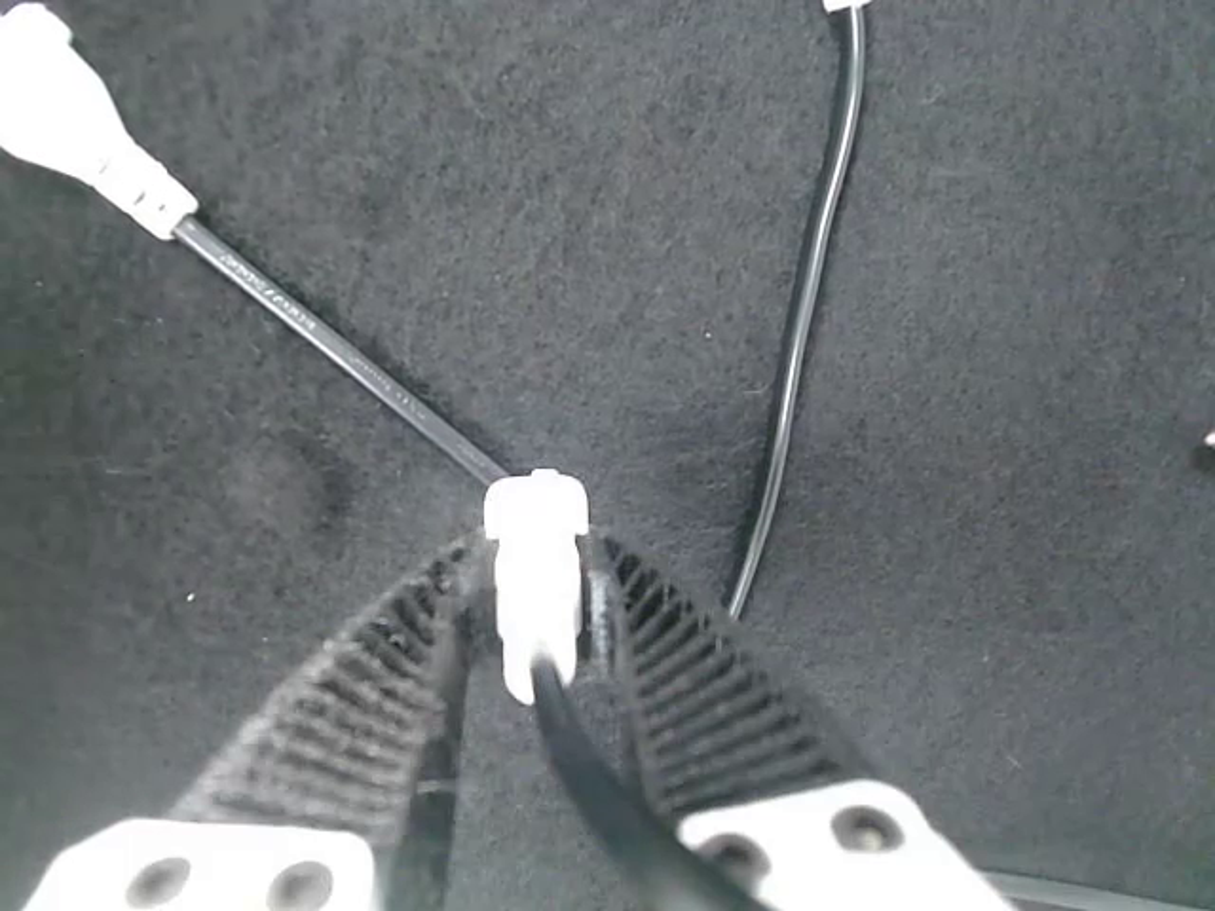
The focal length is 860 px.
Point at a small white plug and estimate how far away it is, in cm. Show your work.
Pixel: (538, 513)
Edge pixels: (496, 586), (579, 586)
Apparent span = 579 - 496 = 83 px
True span: about 1.1 cm
Distance from the camera = focal length * true span / apparent span = 860 * 1.1 / 83 = 11.4 cm
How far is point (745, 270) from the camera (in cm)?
16.3
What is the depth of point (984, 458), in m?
0.17
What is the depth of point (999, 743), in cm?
18.1
